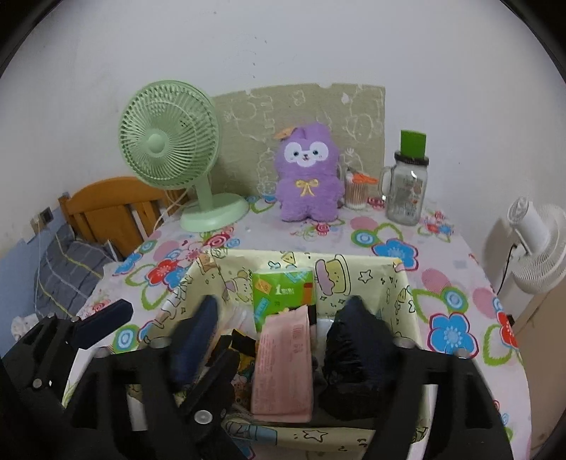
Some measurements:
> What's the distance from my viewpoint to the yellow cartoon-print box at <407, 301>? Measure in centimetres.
~13.9 cm
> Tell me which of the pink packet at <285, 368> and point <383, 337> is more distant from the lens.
the pink packet at <285, 368>
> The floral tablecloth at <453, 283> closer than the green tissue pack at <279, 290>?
no
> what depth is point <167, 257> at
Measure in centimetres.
~38.4 cm
